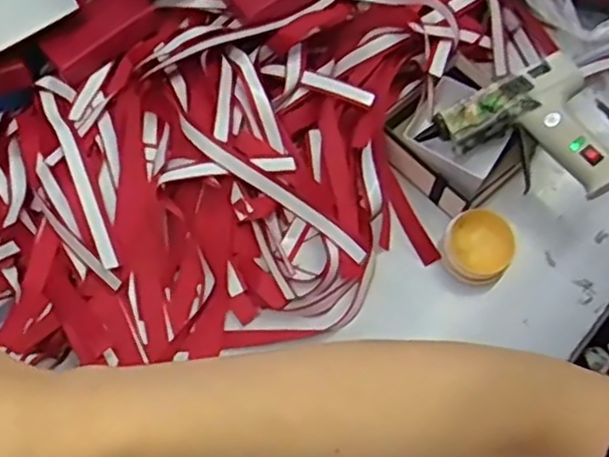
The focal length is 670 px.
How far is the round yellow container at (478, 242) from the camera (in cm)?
51.6
